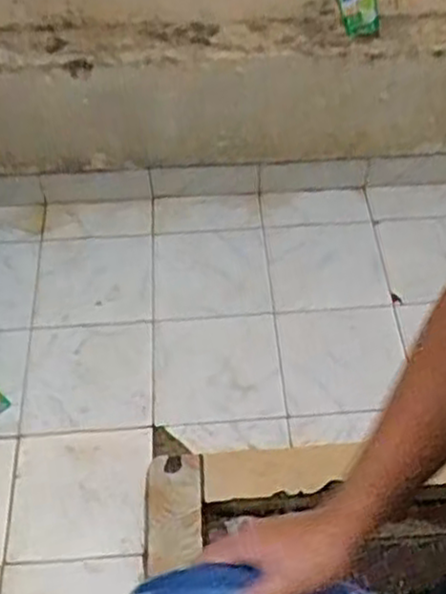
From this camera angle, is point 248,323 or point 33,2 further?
point 248,323

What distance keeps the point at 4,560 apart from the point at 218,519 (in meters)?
0.418

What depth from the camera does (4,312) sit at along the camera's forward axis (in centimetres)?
174.6

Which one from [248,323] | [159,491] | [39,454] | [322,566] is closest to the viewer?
[322,566]

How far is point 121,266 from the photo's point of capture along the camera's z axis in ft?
6.184

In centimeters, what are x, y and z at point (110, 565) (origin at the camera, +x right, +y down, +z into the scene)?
(-20.9, 49.8, 135.9)

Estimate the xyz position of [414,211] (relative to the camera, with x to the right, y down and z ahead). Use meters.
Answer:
(0.484, -0.214, 1.890)

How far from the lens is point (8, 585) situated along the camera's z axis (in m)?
1.362

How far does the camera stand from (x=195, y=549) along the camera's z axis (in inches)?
52.15

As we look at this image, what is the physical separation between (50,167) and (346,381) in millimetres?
868

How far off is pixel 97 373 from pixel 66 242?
0.399 metres

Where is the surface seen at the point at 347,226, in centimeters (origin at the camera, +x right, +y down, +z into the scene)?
(31.4, -17.6, 189.4)

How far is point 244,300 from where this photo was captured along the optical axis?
1755mm

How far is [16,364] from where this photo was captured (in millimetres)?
1690

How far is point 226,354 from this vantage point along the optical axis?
168.1cm

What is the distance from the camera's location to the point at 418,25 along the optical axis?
5.518 feet

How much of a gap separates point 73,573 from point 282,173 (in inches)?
41.62

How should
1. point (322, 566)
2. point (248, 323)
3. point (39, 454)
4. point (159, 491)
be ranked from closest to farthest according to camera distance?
1. point (322, 566)
2. point (159, 491)
3. point (39, 454)
4. point (248, 323)

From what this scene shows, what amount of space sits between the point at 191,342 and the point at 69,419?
1.067 feet

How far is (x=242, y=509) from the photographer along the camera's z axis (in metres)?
1.379

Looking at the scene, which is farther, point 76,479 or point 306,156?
point 306,156

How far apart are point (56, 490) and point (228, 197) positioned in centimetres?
84.4

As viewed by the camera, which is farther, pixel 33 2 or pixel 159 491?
pixel 33 2
